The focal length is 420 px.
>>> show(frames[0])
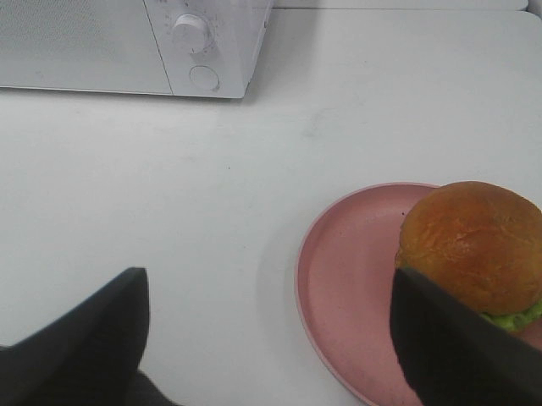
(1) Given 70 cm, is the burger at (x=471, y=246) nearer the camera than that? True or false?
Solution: true
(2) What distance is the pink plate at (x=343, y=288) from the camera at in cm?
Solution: ~36.8 cm
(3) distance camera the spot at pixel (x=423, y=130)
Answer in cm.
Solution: ~49.4 cm
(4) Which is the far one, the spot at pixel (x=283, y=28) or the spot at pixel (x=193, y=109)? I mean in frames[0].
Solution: the spot at pixel (x=283, y=28)
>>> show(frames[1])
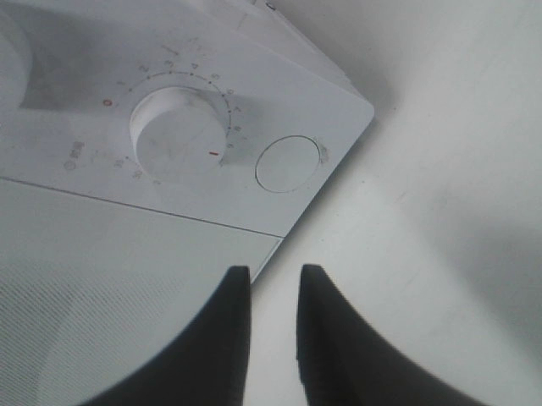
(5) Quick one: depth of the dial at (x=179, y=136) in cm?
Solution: ~17.0 cm
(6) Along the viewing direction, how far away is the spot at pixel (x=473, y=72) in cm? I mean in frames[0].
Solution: ~55.7 cm
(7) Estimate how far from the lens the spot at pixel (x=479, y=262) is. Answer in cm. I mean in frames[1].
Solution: ~17.5 cm
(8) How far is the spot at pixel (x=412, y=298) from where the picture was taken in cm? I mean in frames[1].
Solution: ~19.4 cm
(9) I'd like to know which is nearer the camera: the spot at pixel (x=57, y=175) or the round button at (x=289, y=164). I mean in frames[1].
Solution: the spot at pixel (x=57, y=175)
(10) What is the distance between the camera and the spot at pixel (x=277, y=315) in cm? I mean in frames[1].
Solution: ~26.2 cm
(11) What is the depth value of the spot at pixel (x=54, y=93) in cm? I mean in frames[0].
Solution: ~58.2 cm
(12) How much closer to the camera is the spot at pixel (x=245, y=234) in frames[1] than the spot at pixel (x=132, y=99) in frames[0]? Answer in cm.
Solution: 32.2 cm
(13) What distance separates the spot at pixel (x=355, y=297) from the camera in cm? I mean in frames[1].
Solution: ~22.0 cm
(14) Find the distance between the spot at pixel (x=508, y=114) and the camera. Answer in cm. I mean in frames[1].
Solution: ~18.5 cm
